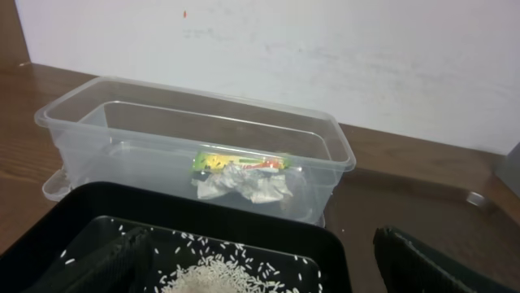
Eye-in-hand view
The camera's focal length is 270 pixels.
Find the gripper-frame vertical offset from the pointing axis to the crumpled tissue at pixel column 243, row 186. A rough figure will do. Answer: down by 9 centimeters
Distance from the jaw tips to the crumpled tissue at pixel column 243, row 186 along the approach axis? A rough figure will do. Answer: approximately 17 centimeters
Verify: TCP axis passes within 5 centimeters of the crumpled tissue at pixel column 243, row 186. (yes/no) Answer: no
